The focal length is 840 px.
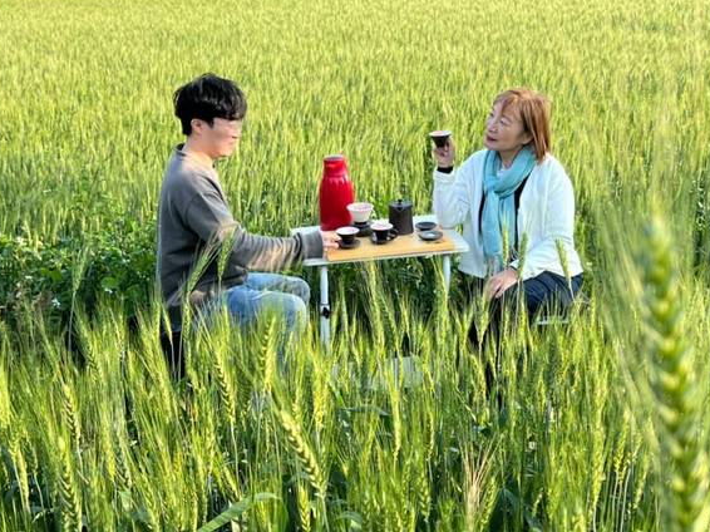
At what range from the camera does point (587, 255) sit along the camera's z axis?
3.24 m

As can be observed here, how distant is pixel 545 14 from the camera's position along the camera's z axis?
1416cm

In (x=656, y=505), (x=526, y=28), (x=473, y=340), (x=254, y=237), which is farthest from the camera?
(x=526, y=28)

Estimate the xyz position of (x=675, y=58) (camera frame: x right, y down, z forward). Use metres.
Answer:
(0.32, -0.21, 0.87)

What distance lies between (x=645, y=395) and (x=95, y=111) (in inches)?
252

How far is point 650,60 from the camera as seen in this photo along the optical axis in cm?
777

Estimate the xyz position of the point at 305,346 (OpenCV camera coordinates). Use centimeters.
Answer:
(-11, 18, 185)

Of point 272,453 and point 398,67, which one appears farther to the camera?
point 398,67

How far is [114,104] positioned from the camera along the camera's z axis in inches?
268

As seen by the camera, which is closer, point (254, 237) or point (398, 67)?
point (254, 237)

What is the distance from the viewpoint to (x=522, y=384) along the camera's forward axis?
183 cm

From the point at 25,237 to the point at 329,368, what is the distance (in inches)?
101

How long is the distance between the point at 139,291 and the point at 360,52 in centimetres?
682

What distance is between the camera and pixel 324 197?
10.7 feet

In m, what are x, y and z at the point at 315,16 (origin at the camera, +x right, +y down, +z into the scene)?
(-0.74, -4.60, 15.83)

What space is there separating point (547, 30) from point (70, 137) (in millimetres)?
7482

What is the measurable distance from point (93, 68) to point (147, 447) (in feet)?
27.8

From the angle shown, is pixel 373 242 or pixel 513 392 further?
pixel 373 242

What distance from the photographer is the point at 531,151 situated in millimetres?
3186

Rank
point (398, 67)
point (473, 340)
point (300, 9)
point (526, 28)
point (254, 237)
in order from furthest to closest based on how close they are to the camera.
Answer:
point (300, 9) > point (526, 28) > point (398, 67) > point (473, 340) > point (254, 237)

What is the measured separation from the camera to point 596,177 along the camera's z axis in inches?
33.4

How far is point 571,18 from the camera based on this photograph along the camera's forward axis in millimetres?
13270

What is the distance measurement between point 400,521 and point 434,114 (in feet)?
16.2
